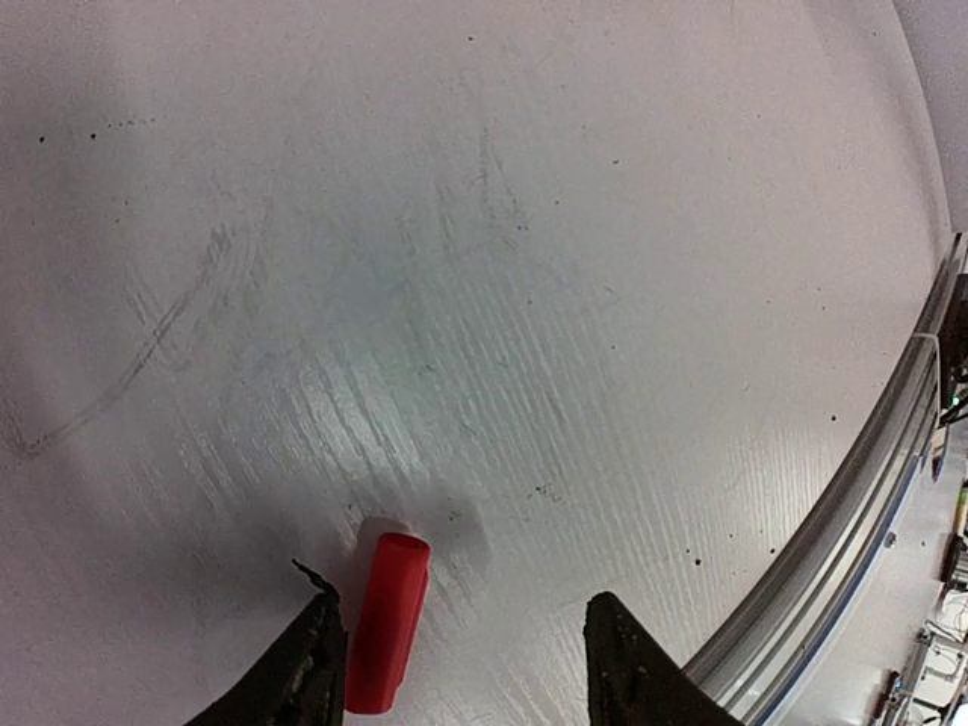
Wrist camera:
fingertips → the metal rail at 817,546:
209 mm
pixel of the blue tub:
no blue tub visible
